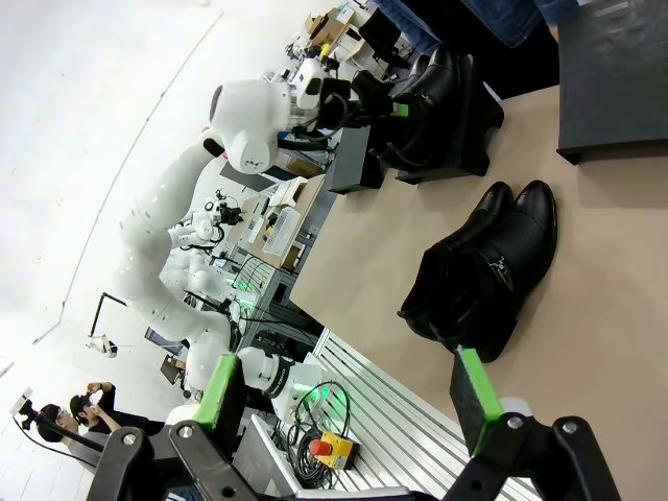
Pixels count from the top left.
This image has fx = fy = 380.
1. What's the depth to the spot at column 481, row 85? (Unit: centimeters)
Approximately 63.5 centimeters.
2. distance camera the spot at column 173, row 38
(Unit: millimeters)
Roughly 3262 millimeters.
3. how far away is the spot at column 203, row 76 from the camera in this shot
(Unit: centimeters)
The camera is 347.6 centimeters from the spot at column 203, row 76.
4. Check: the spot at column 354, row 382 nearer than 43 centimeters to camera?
no
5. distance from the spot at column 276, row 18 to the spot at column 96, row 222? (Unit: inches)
Roughly 116.2 inches in a straight line.
